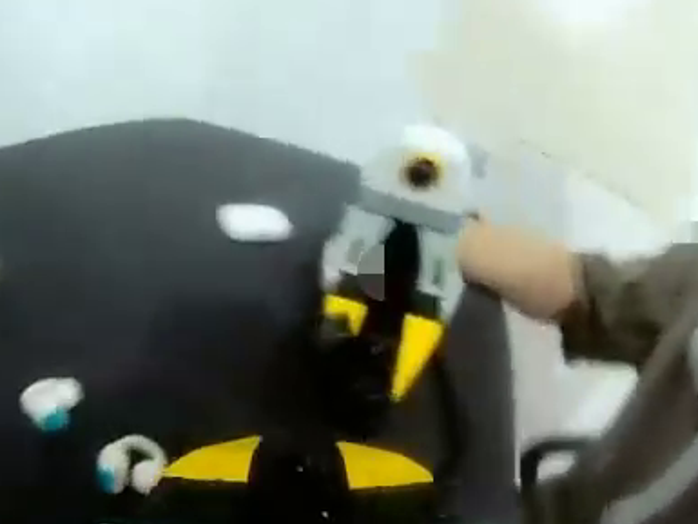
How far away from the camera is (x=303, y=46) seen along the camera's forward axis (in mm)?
651

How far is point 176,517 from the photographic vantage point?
59 millimetres

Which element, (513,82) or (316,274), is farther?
(513,82)

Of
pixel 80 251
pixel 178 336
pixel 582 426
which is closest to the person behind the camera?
pixel 178 336

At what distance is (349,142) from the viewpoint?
706mm

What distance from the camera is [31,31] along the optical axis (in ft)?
1.097

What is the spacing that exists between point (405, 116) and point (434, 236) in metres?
0.474

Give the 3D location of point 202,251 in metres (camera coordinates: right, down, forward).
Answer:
(-0.114, -0.009, 0.283)

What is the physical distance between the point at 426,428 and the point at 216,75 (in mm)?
771

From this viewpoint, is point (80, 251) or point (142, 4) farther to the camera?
point (142, 4)

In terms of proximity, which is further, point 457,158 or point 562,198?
point 562,198

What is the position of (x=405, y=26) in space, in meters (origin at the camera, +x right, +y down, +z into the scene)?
(0.115, -0.426, 0.601)

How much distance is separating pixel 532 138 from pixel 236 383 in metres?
0.664

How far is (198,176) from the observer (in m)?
0.430

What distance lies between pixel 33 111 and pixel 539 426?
4.140 ft

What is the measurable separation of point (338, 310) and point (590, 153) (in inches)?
26.00

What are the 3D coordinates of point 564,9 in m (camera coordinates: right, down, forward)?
(0.418, -0.459, 0.514)

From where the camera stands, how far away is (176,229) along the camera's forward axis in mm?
302

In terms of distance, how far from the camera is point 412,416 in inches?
7.74

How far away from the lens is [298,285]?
280 mm

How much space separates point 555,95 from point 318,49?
453 millimetres

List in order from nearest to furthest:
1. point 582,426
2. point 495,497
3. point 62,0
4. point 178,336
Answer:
point 495,497, point 178,336, point 62,0, point 582,426

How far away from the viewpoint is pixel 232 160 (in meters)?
0.527
